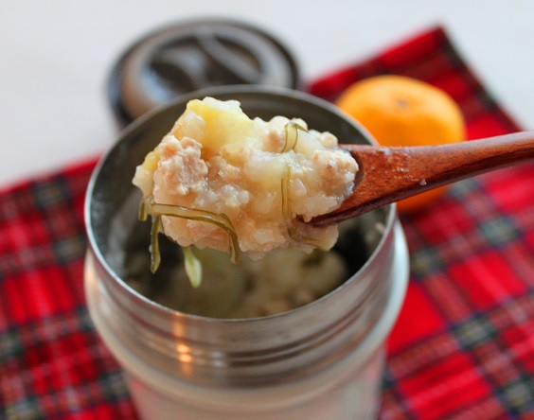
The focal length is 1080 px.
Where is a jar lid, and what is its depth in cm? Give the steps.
Position in the image: (195, 64)
Edge pixels: (110, 79), (284, 47)
Size in pixels = √((284 − 110)² + (79 − 47)²) = 177 px
Real size ≈ 7.8 cm
Distance = focal length × real size / size in pixels = 1080 × 7.8 / 177 = 47.6 cm
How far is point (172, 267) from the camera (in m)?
0.38
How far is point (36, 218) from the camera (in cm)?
45.6
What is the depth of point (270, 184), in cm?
29.9
